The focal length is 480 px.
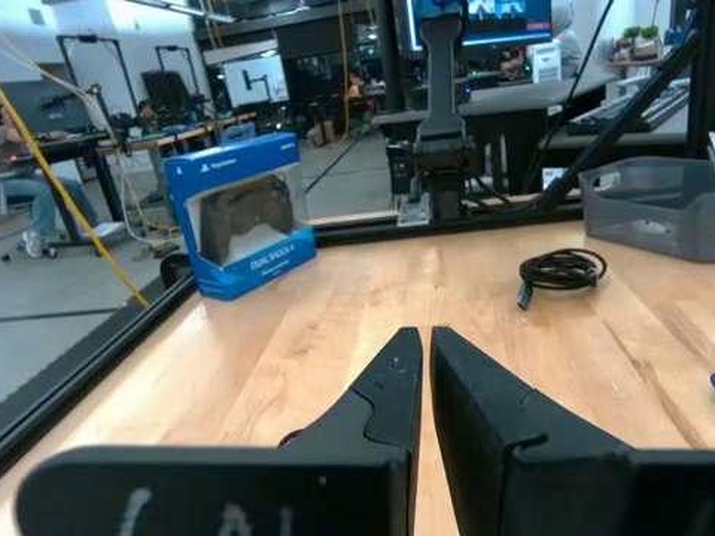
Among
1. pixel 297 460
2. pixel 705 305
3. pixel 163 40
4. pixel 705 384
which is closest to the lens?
pixel 297 460

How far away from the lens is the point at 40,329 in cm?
289.2

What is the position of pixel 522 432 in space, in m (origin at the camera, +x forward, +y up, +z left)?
(0.061, -0.021, -0.021)

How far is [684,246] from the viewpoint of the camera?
0.515 meters

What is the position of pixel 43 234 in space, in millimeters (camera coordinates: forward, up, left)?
(4523, 307, 2875)

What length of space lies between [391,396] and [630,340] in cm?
40.3

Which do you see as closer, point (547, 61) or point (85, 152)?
point (547, 61)

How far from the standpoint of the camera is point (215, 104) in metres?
5.514

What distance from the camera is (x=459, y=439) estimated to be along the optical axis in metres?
0.080

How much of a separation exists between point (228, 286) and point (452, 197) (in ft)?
1.172

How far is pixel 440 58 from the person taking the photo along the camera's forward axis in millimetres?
766

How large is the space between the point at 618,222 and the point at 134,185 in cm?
510.3

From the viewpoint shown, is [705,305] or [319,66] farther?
[319,66]

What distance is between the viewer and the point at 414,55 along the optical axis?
3.724 ft

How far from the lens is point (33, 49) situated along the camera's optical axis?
4928 millimetres

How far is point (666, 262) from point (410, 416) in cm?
57.2

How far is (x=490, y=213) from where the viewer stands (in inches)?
29.40

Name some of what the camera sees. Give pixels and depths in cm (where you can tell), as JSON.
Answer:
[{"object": "blue DualShock box", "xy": [243, 216], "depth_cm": 64.7}, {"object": "clear plastic bin", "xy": [679, 201]}]
